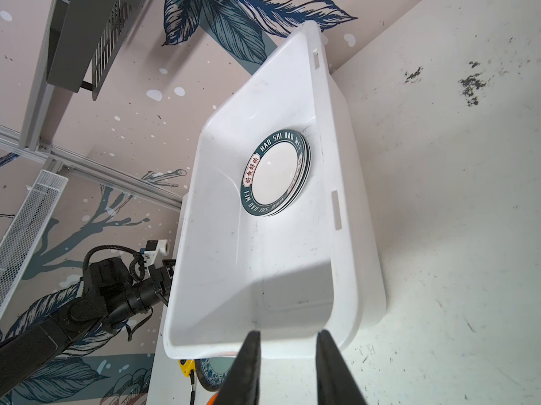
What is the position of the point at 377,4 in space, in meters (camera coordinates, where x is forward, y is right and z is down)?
(0.435, 0.196, -0.340)

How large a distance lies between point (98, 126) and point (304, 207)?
59.8cm

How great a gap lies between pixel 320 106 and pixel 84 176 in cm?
79.4

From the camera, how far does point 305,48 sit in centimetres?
38.9

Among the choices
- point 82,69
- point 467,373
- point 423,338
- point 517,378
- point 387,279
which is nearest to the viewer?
point 517,378

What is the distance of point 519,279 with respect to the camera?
0.215 meters

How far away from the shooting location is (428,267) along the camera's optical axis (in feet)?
0.895

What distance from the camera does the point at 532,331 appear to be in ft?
0.652

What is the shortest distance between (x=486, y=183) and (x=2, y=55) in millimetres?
861

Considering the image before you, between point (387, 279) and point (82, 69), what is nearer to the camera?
point (387, 279)

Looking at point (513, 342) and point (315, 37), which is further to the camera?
point (315, 37)

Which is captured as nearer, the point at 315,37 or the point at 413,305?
the point at 413,305

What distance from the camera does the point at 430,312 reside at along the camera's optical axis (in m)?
0.258

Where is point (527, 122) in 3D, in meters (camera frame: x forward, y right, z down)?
(0.247, 0.280, -0.082)

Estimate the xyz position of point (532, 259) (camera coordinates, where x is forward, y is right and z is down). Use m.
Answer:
(0.212, 0.245, 0.050)

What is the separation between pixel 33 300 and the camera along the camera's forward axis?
61.9 centimetres

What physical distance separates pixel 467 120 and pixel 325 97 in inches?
7.31

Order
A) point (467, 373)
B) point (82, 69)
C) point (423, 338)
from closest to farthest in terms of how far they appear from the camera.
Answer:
point (467, 373) < point (423, 338) < point (82, 69)

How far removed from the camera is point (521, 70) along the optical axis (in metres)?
0.266

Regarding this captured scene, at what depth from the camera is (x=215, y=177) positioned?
0.527 metres

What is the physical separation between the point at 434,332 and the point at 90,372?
77.6 cm

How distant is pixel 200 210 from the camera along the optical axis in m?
0.476

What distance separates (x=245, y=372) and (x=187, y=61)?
23.37 inches
